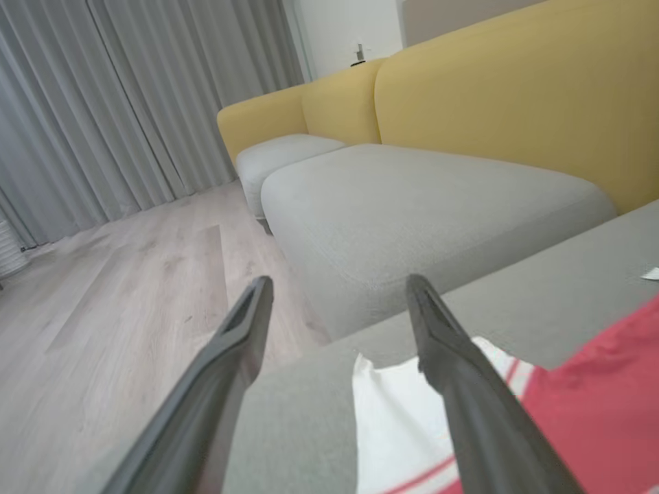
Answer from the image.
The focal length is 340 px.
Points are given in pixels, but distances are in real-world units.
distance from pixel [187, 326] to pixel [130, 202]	254.9cm
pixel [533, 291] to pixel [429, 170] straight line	54.9cm
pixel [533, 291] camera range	34.2cm
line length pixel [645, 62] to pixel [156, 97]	337.3cm
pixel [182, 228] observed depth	231.9cm
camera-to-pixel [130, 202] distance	320.1cm
